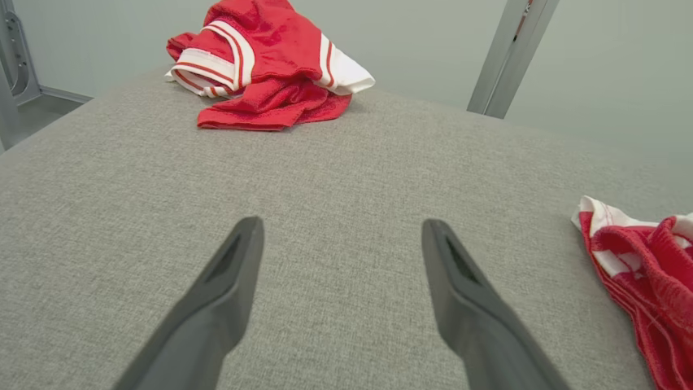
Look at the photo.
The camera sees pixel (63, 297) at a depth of 18.2 cm.
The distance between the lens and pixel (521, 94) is 73.4 cm.
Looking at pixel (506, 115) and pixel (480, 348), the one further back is pixel (506, 115).
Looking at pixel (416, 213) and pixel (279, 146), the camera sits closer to pixel (416, 213).
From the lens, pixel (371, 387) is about 17.5 cm away.
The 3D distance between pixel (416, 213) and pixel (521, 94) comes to 56.9 cm.
